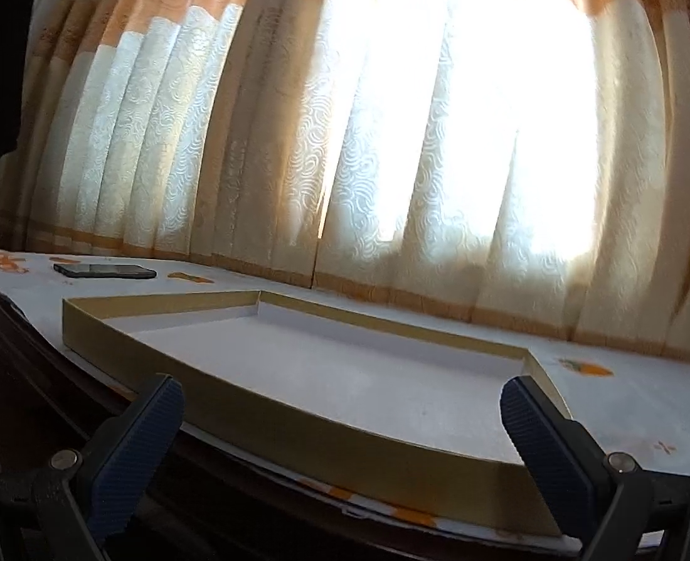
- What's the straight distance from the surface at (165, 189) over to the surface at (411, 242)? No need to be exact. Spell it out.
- Fifty-seven centimetres
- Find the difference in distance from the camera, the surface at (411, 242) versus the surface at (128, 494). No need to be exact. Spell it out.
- Fifty-nine centimetres
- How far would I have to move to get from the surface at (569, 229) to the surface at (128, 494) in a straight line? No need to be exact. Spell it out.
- Sixty-seven centimetres
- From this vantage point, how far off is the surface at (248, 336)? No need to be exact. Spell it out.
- Thirty-four centimetres
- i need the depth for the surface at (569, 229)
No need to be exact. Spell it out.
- Fifty-six centimetres
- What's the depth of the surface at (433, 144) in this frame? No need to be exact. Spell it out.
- Sixty centimetres
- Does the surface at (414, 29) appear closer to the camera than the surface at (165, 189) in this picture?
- Yes
